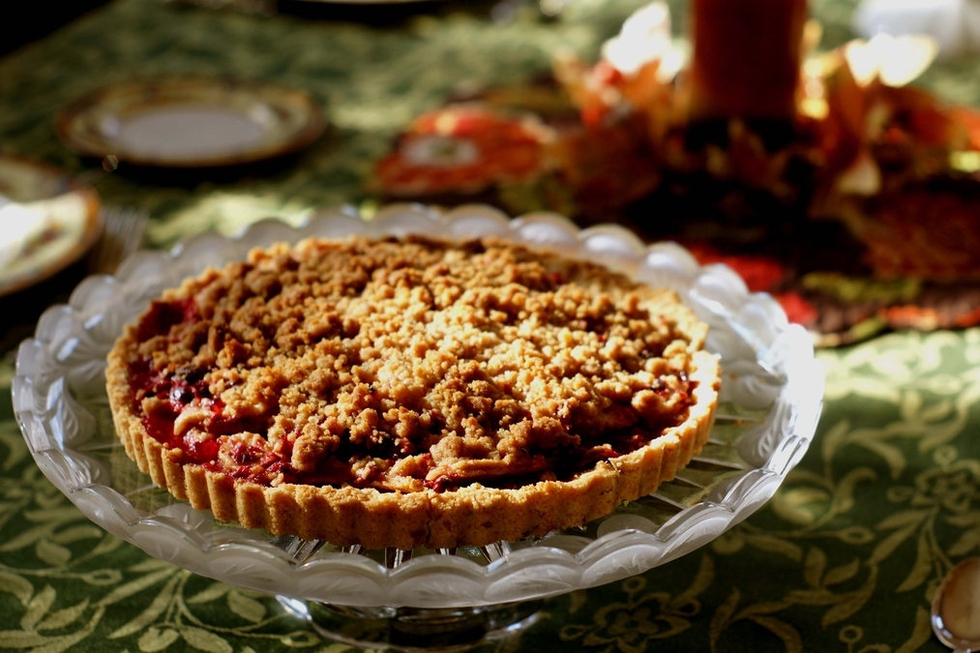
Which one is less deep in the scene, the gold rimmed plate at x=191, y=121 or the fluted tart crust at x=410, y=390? I'd say the fluted tart crust.
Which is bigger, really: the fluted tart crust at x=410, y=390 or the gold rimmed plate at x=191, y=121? The fluted tart crust wins.
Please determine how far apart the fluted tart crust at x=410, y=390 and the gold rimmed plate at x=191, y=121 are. About 465 mm.
